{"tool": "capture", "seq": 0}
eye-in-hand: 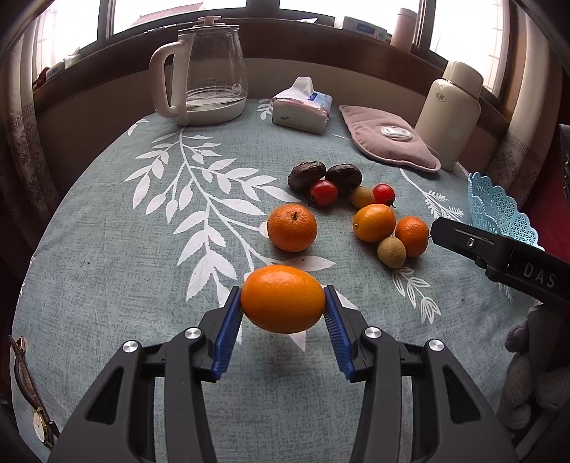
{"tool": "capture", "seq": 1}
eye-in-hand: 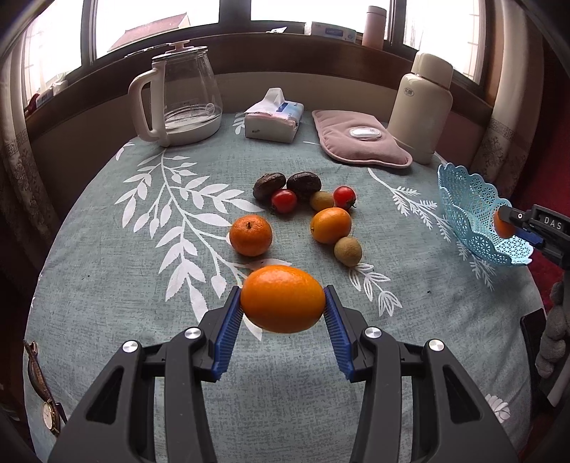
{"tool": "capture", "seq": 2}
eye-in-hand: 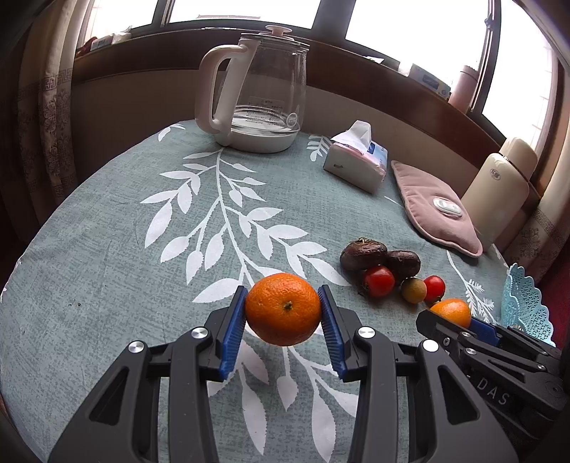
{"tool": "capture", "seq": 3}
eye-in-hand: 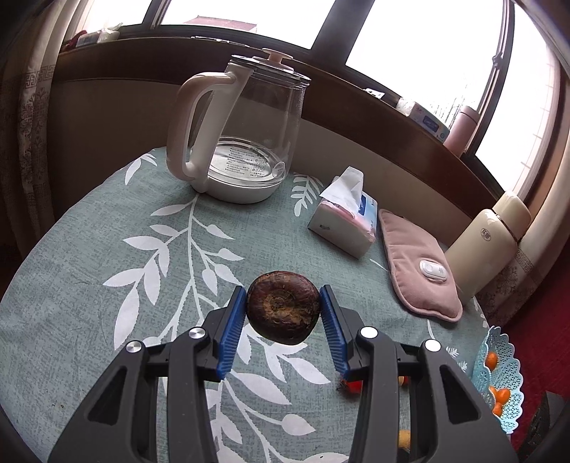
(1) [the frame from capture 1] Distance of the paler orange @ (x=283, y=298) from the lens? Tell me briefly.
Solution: That's 9.7 cm.
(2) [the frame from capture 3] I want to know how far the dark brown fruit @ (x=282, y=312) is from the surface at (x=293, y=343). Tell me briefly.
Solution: Close to 1.9 cm.
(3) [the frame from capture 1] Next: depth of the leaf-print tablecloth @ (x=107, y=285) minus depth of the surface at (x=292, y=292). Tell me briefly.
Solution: It's 6.6 cm deeper.
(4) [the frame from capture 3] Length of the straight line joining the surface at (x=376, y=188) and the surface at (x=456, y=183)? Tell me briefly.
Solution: It's about 25.9 cm.
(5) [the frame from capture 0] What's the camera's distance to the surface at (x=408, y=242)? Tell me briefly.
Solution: Looks like 17.7 cm.
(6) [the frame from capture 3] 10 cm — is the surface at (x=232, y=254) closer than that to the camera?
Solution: No.
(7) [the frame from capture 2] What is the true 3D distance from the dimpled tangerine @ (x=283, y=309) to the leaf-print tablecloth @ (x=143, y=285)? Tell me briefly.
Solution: About 10.5 cm.
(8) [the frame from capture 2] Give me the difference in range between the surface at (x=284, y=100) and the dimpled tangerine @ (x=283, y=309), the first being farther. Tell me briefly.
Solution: 20.0 cm more distance.
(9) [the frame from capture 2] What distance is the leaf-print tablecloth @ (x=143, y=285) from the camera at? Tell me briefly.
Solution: I'd estimate 13.1 cm.
